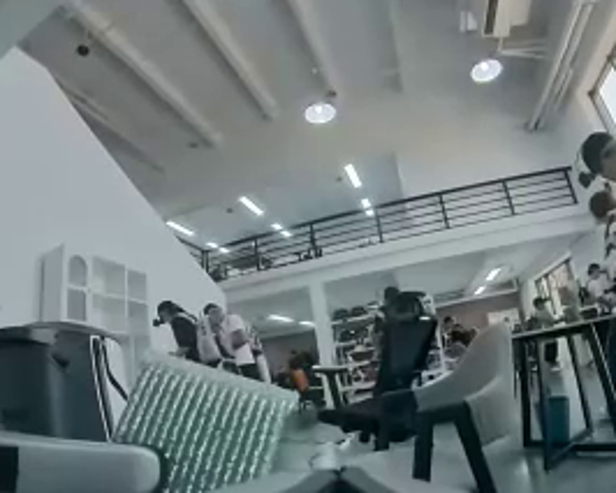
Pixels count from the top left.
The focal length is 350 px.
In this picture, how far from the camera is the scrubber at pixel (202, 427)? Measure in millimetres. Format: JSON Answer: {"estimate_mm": 153}
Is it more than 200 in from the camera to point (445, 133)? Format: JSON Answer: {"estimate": true}
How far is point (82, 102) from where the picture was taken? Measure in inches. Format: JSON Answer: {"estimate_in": 216.0}
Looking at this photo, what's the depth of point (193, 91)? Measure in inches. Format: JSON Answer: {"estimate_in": 250.6}
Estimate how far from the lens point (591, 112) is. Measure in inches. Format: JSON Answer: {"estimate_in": 180.4}
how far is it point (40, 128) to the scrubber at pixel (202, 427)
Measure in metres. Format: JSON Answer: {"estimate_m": 3.432}
